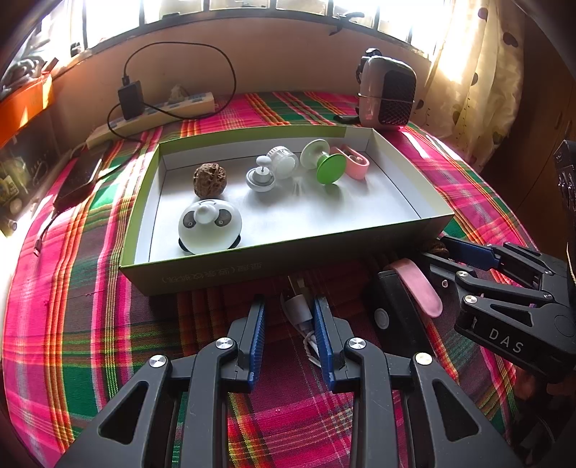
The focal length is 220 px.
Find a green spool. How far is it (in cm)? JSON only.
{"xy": [326, 164], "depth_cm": 18.1}
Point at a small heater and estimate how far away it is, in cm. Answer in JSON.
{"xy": [387, 94], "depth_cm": 25.4}
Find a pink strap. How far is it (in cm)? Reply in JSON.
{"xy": [418, 288], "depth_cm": 11.6}
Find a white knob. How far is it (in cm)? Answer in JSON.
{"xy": [260, 177], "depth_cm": 17.4}
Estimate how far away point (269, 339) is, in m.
0.116
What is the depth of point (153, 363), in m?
0.062
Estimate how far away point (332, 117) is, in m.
0.339
